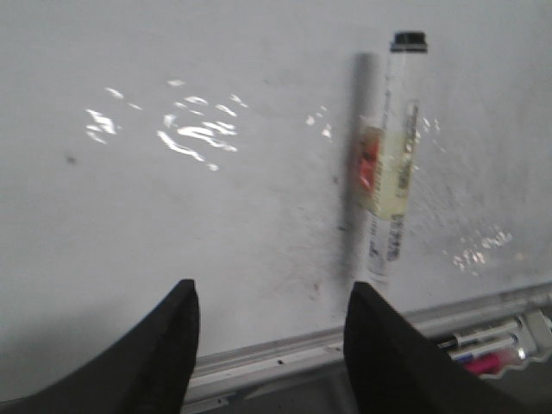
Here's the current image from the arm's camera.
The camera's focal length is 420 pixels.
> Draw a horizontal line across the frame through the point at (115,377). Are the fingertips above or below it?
Above
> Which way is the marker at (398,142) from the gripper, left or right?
Right
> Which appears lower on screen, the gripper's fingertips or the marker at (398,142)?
The gripper's fingertips
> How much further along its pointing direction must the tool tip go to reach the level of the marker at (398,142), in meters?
0.089 m
